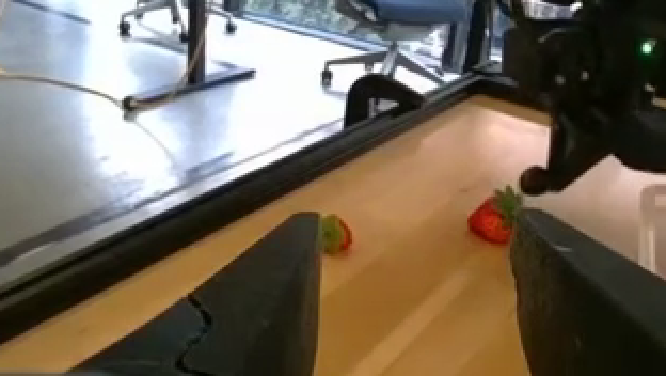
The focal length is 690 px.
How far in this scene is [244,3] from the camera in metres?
3.689

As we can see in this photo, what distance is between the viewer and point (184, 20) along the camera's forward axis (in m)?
3.508

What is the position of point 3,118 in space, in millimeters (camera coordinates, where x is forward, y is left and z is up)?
(2544, 1206, 257)

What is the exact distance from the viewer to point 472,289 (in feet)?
1.391

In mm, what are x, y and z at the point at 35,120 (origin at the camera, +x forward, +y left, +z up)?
(2549, 1091, 250)

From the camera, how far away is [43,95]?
9.165ft

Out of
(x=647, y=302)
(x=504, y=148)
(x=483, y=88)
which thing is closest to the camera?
(x=647, y=302)

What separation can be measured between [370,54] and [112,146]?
56.76 inches

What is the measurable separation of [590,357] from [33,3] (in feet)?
14.448

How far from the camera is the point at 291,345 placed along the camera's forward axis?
84 millimetres

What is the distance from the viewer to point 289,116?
2821mm

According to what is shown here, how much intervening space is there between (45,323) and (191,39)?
2.762m

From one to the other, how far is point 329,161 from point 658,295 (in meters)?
0.487

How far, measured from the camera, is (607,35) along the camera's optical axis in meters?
0.438

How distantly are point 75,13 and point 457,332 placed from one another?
3934 millimetres

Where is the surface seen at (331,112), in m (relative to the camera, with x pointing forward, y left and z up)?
(2.920, 0.002, 0.325)

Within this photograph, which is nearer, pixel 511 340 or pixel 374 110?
pixel 511 340

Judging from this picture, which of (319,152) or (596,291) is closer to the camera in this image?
(596,291)

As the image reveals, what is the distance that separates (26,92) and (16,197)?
87.9 cm

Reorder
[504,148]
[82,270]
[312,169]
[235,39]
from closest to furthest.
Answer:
1. [82,270]
2. [312,169]
3. [504,148]
4. [235,39]

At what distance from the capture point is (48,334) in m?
0.353

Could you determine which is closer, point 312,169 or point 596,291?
point 596,291

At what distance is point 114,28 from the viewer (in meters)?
3.668
